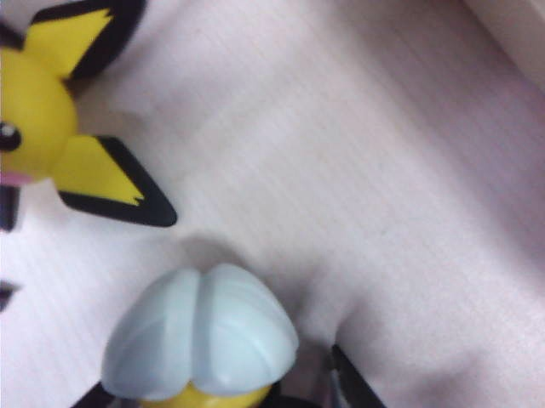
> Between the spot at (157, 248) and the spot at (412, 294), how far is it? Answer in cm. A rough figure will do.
about 7 centimeters
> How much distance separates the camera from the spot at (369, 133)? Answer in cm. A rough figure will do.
about 10 centimeters
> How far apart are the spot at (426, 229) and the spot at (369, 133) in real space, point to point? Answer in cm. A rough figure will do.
about 3 centimeters
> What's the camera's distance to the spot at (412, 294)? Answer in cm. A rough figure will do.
about 10 centimeters
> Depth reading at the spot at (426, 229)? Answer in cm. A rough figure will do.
about 10 centimeters
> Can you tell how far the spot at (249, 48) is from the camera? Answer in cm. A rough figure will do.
about 10 centimeters
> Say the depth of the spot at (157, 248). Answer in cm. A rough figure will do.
about 11 centimeters
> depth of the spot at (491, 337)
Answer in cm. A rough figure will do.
about 10 centimeters
